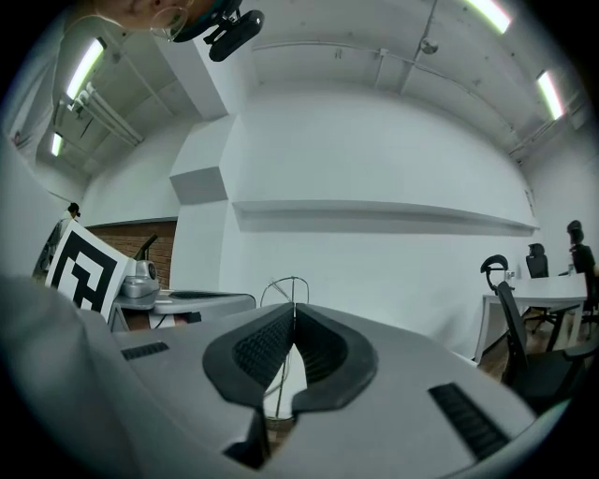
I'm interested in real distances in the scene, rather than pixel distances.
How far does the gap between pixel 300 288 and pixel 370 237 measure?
0.548m

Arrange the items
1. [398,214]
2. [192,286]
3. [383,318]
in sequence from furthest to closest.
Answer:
1. [398,214]
2. [383,318]
3. [192,286]

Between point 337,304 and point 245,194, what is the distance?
2.840 ft

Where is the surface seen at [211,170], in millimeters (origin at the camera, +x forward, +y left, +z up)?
(658, 488, 358)

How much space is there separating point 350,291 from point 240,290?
0.697 m

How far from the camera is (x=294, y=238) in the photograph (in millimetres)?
889

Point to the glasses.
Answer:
(282, 286)

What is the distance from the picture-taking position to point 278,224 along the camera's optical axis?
2.998ft

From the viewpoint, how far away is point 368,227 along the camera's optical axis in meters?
0.874

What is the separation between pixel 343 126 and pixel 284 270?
111.9 centimetres

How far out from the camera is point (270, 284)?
0.839 meters

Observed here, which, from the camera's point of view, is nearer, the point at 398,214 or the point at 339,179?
the point at 339,179

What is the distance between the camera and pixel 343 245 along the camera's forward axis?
2.826 ft

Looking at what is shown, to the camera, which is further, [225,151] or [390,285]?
[390,285]

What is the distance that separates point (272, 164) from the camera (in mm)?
832

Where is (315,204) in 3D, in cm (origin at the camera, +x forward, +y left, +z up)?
(82.7, -9.3, 19.0)

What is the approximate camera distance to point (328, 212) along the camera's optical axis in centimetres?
90.8

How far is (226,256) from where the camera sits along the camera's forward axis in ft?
2.438
